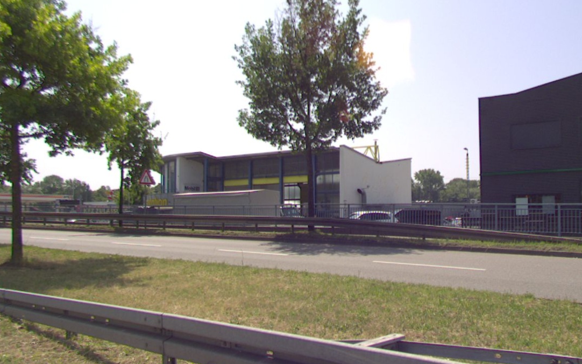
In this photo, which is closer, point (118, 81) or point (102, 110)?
point (102, 110)

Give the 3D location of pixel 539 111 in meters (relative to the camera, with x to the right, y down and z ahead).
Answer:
(12.09, -3.36, 24.93)

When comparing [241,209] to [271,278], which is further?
[241,209]

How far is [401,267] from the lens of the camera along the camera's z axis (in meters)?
11.9

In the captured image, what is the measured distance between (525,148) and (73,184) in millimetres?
46781

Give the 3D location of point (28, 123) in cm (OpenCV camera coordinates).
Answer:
(-513, -112, 1151)

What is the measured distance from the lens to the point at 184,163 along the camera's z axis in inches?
1771

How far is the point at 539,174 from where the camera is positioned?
24772 mm

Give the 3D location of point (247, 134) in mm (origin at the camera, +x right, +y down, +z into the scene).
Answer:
(-1636, -1816, 21653)

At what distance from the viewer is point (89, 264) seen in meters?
13.1

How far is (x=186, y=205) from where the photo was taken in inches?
1208

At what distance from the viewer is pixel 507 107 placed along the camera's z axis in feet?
84.8

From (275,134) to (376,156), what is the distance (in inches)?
862

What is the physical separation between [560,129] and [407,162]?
21.4 metres

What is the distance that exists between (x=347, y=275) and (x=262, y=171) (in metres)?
31.5

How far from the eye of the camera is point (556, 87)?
80.2 ft

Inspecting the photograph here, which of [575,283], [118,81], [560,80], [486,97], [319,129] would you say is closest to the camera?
[575,283]

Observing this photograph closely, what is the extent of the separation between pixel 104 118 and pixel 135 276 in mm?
3643

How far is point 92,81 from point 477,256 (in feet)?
33.4

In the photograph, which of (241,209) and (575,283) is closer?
(575,283)

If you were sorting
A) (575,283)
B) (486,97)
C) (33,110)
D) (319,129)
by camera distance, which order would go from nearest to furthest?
(575,283) → (33,110) → (319,129) → (486,97)

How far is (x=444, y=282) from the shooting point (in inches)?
373

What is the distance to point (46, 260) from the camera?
14.1 m
